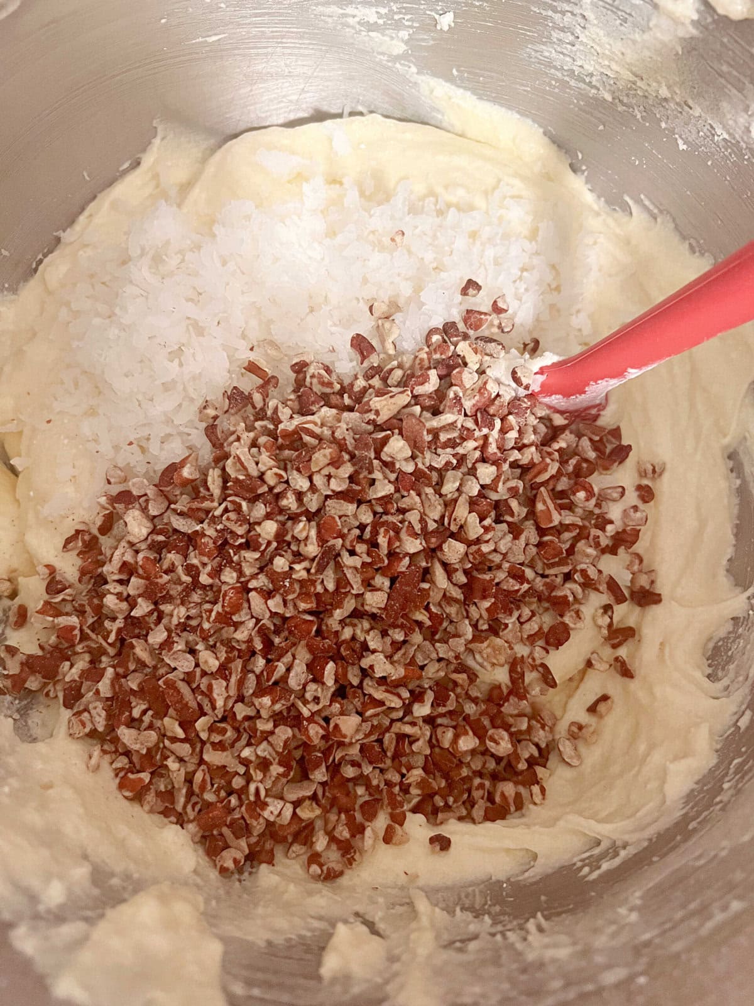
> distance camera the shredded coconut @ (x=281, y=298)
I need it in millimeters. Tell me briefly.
Relative to the camera, the shredded coconut @ (x=281, y=298) sits at a depth of 219 mm.
